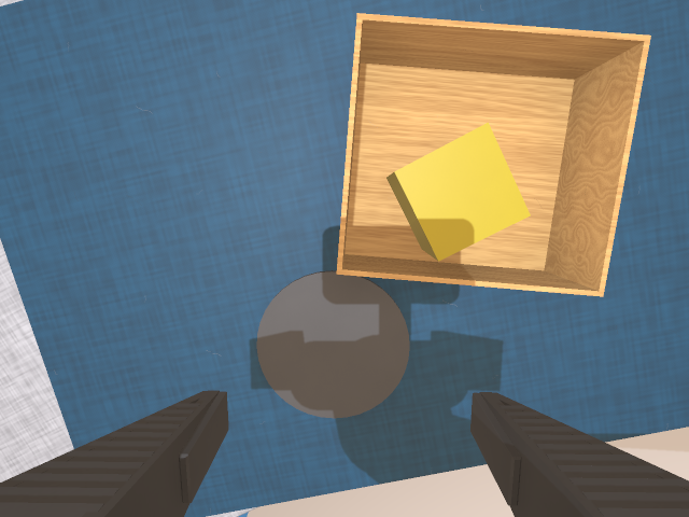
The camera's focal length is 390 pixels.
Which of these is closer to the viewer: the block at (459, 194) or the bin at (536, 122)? I'd say the block.
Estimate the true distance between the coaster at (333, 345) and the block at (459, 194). Somewhere around 13.1cm.
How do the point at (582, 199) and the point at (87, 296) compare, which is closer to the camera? The point at (582, 199) is nearer.
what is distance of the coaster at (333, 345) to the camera Roughly 26.6cm.
